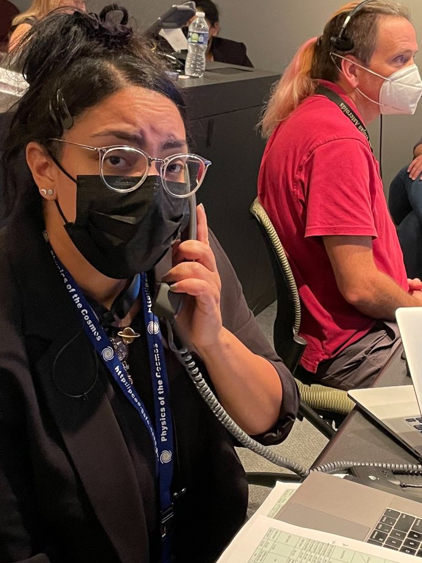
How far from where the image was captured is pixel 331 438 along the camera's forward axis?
153 cm

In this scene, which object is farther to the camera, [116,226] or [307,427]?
[307,427]

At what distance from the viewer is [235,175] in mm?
3930

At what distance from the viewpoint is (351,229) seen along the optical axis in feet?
6.72

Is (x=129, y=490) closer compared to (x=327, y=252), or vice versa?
(x=129, y=490)

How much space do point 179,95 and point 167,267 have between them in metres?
0.24

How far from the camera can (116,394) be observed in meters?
1.15

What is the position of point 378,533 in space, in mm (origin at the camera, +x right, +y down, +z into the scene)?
(212, 320, 1114)

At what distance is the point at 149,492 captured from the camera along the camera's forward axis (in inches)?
46.8

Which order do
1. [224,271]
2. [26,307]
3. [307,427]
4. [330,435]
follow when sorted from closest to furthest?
1. [26,307]
2. [224,271]
3. [330,435]
4. [307,427]

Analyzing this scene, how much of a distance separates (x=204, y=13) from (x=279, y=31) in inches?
42.3

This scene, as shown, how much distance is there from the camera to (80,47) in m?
1.16

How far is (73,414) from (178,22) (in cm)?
297

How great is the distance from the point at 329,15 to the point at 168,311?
177 inches

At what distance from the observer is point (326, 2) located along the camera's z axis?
5251 mm

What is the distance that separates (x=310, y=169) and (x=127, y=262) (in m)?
1.08

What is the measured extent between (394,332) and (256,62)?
11.8 feet

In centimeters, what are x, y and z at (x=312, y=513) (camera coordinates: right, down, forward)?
(13, 30, 114)

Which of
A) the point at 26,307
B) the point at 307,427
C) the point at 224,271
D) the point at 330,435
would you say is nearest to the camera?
the point at 26,307

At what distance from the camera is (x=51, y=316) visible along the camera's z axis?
1094 mm

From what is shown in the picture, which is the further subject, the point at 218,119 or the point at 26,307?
the point at 218,119

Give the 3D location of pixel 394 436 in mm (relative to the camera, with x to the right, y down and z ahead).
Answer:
(304, 258, 1464)

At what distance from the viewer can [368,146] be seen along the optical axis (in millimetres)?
2205
